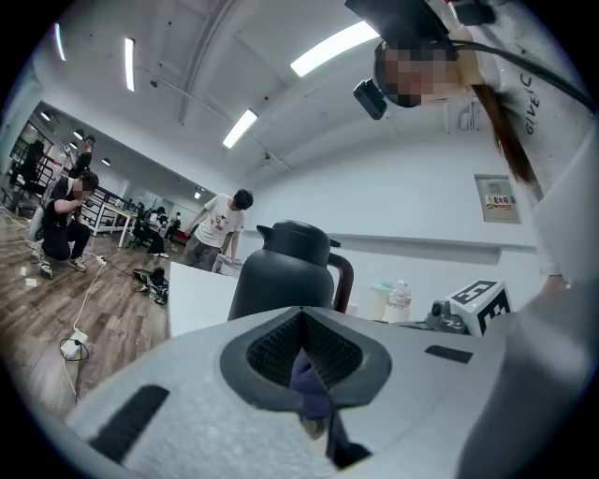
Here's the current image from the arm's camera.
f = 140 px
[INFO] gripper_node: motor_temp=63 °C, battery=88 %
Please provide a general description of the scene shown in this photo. The photo is a wide-angle view of an indoor workspace, with a gripper in the foreground and a black jug with a handle standing just beyond it. Several people are present, including one leaning in at the upper right, one standing behind the table and one crouching at the left. The room has a wood-look floor, white walls and long ceiling lights.
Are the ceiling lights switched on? Yes, they are on.
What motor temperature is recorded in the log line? The recorded motor temperature is 63 °C.
Find which of the kettle @ (280, 272) and pixel (397, 239) lies farther from the camera. pixel (397, 239)
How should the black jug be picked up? It should be grasped firmly by its side handle and kept upright.
Q: distance between pixel (400, 201) and the kettle @ (280, 272)? [centimetres] No need to be exact. Digits only. 181
